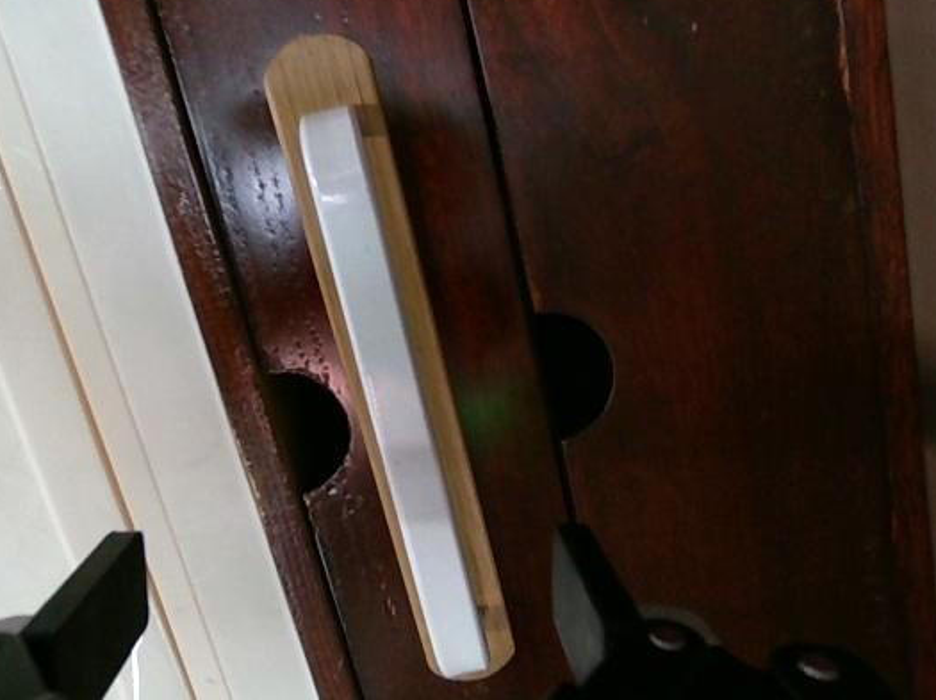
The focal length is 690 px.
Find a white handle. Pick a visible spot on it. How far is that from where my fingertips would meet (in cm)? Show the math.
Where the fingertips would meet: at (344, 504), depth ≈ 16.3 cm
White handle: at (332, 148), depth ≈ 16.4 cm
Forward = object depth - fingertip depth = 16.4 - 16.3 = 0.1 cm
Right of the fingertips ≈ -0.3 cm
Down from the fingertips ≈ -8.4 cm
Total distance = √(forward² + right² + down²) = √(0.1² + (-0.3)² + (-8.4)²) = 8.4 cm
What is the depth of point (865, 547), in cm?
22.4
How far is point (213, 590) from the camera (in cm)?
22.4
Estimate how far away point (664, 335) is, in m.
0.207
